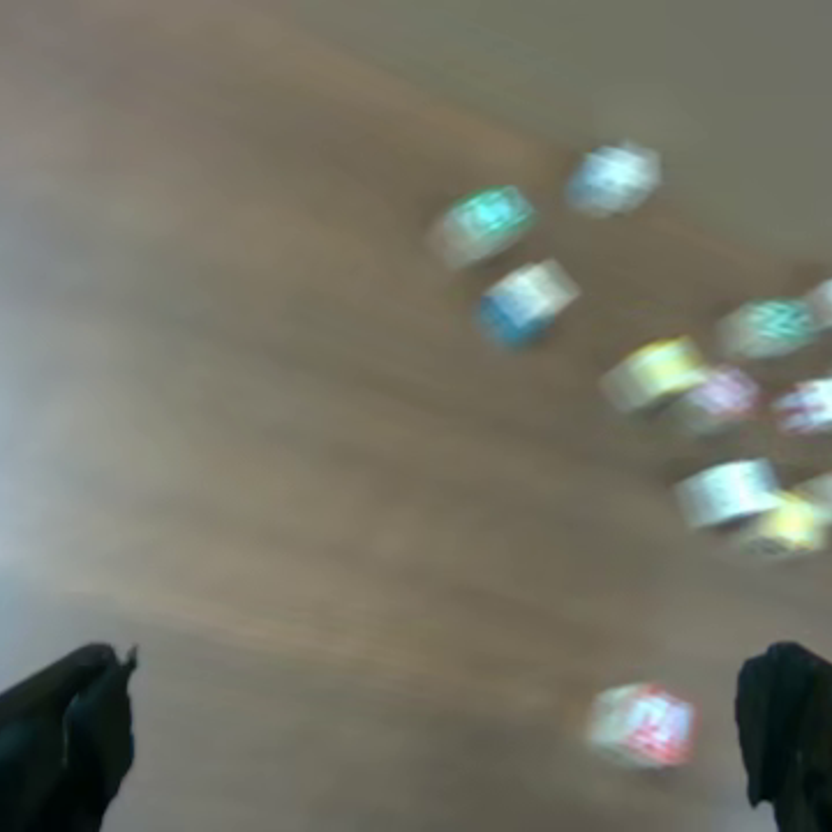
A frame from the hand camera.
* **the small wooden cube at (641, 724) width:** 4.0 centimeters
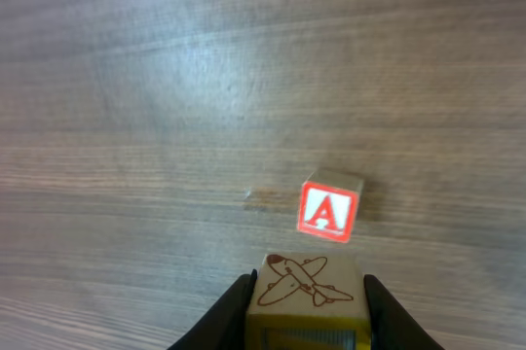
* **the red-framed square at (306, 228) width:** 3.0 centimeters
